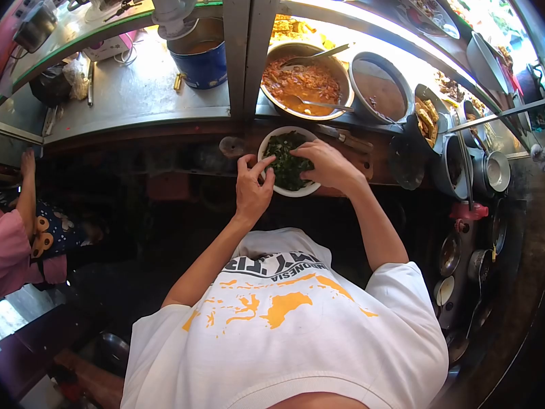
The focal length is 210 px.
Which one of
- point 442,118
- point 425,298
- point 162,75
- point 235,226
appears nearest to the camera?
point 425,298

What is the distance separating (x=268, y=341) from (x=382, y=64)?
69.7 cm

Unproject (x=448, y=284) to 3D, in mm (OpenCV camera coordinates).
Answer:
(889, 409, 722)

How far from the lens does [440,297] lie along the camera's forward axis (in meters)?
0.71

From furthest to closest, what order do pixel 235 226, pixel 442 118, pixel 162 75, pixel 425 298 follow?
pixel 442 118 > pixel 162 75 > pixel 235 226 > pixel 425 298

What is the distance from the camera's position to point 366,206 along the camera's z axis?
31.8 centimetres

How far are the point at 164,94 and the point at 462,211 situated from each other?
4.356 ft

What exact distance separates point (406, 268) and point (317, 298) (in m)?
0.20

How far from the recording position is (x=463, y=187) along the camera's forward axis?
0.55 metres

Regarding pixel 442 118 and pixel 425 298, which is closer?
pixel 425 298

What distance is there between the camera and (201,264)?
35.4 cm

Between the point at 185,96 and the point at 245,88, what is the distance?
8.67 inches

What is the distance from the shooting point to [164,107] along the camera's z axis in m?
0.47

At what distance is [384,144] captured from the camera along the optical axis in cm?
60.4

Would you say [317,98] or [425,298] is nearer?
[425,298]

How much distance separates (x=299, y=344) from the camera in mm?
167

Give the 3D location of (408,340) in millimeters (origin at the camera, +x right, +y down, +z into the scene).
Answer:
(137, 137, 145)

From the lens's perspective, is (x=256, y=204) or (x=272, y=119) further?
(x=272, y=119)

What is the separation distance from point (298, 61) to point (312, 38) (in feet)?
0.57

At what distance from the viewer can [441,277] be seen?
2.384 feet

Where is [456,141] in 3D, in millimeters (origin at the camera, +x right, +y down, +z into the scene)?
(762, -253, 583)

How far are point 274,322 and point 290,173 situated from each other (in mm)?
321

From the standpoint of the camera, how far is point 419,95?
541 millimetres
